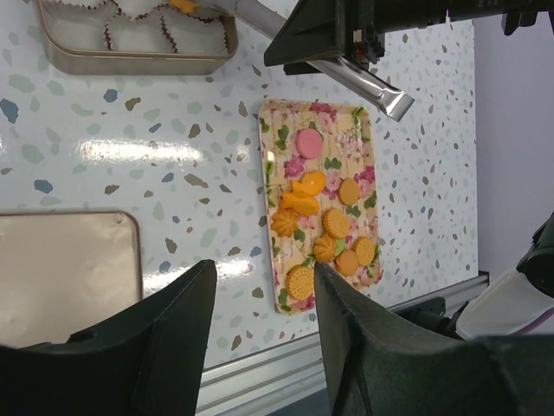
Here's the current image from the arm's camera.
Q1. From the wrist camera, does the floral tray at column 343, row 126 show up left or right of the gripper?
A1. Right.

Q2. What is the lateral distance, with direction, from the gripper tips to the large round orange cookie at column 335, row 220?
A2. Right: 8.9 cm.

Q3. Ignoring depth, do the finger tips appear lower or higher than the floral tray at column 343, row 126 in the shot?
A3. Lower.

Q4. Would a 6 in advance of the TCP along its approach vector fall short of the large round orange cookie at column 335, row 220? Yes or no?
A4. Yes.

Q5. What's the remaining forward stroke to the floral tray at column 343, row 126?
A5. About 37.7 cm.

